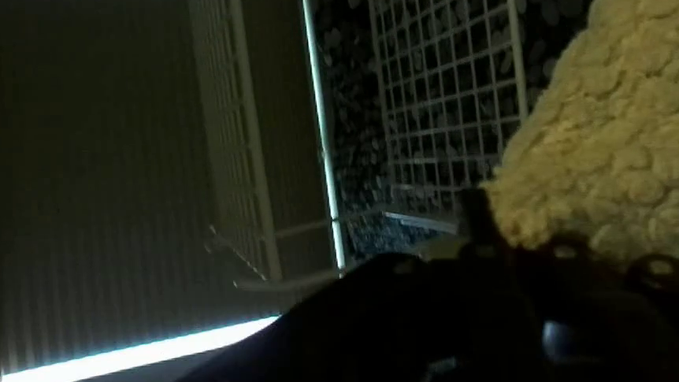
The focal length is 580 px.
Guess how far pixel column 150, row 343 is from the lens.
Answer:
110.1 centimetres from the camera.
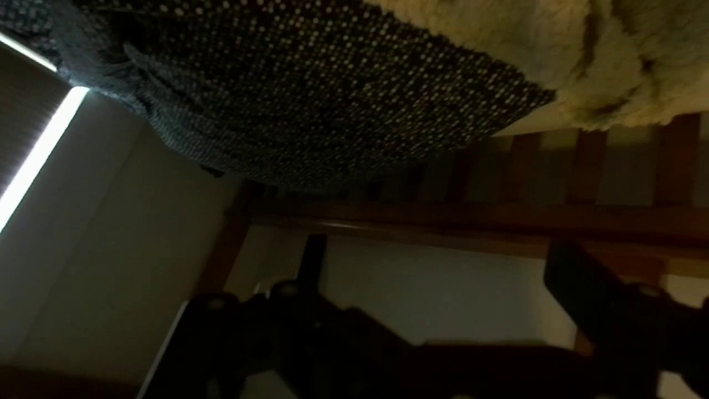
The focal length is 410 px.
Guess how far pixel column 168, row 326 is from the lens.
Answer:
109.7 centimetres from the camera.
